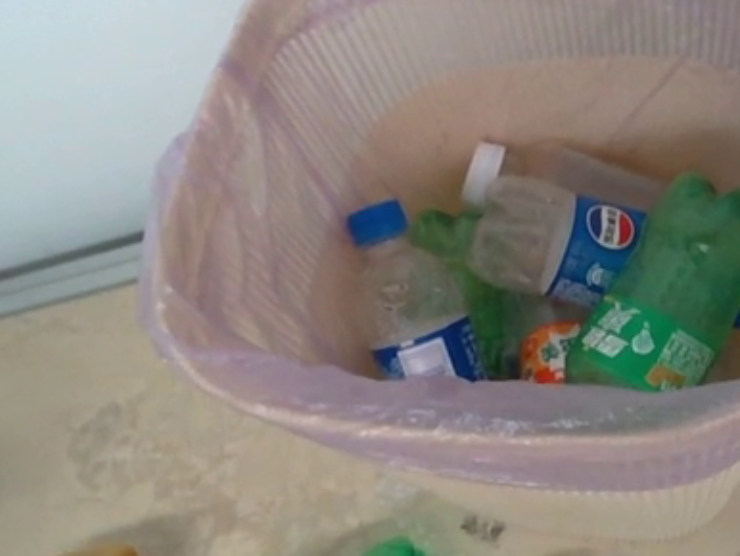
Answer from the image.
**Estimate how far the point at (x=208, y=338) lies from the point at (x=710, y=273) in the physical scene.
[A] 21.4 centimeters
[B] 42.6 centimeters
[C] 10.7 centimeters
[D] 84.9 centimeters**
A

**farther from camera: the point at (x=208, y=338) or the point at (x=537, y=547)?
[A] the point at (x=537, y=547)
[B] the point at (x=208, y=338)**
A

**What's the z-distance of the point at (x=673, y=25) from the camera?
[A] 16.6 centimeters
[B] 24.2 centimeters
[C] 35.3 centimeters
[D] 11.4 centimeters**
C

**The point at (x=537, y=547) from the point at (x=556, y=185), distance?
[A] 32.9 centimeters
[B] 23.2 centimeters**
B

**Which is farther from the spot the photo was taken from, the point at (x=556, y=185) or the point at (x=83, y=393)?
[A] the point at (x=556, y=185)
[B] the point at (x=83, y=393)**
B

